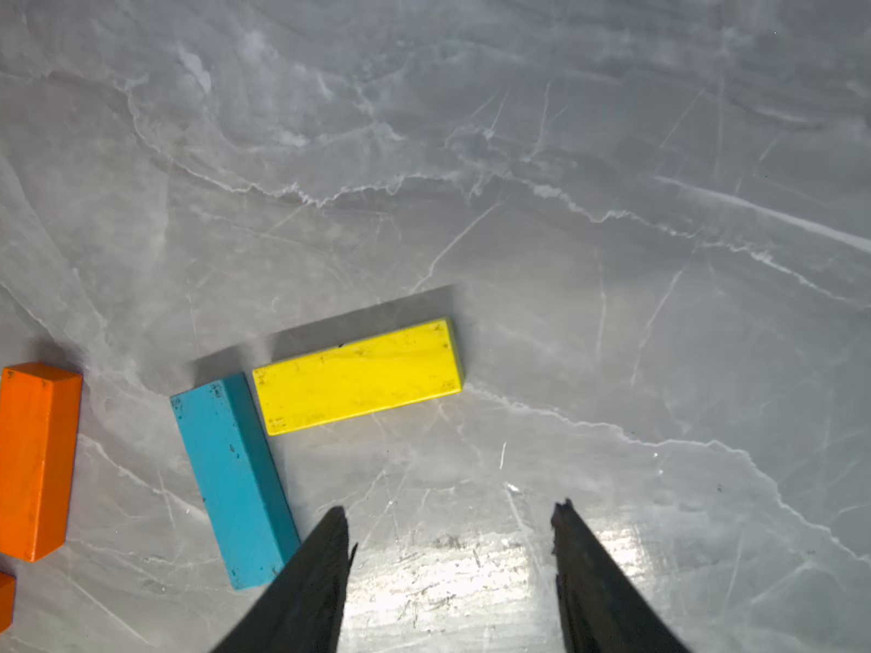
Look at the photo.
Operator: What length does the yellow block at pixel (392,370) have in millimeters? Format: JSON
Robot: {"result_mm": 89}
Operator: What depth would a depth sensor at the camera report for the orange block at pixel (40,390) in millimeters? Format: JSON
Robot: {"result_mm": 177}
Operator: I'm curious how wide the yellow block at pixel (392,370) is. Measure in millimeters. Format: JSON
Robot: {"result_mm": 29}
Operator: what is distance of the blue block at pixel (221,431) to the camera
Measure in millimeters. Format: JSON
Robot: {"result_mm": 166}
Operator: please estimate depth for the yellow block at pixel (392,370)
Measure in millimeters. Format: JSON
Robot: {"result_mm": 155}
